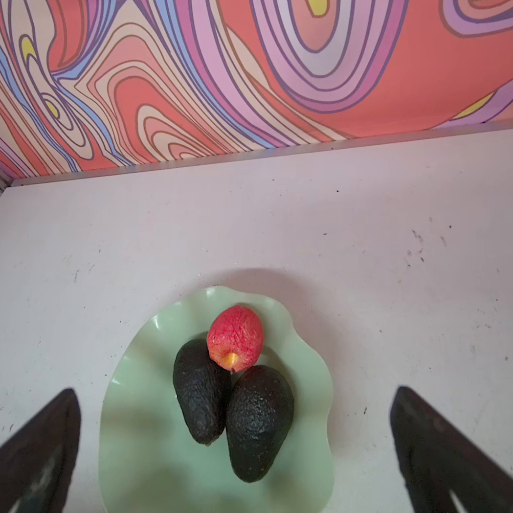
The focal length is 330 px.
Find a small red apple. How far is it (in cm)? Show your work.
Position in the image: (237, 336)
Endpoints: (210, 327), (261, 349)
Size in pixels = √((261 - 210)² + (349 - 327)²) = 56 px
Actual size ≈ 5.3 cm
Depth = focal length × actual size / size in pixels = 330 × 5.3 / 56 = 31.2 cm
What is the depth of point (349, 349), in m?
0.352
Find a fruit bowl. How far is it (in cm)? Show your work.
Position in the image: (159, 473)
Endpoints: (104, 399), (331, 399)
Size in pixels = 331 - 104 = 227 px
Actual size ≈ 22.7 cm
Depth = focal length × actual size / size in pixels = 330 × 22.7 / 227 = 33.0 cm
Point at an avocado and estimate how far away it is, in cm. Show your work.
Position in the image: (260, 413)
Endpoints: (227, 414), (287, 433)
Size in pixels = √((287 - 227)² + (433 - 414)²) = 63 px
Actual size ≈ 5.5 cm
Depth = focal length × actual size / size in pixels = 330 × 5.5 / 63 = 28.8 cm
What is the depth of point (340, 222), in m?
0.441
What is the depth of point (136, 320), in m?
0.453
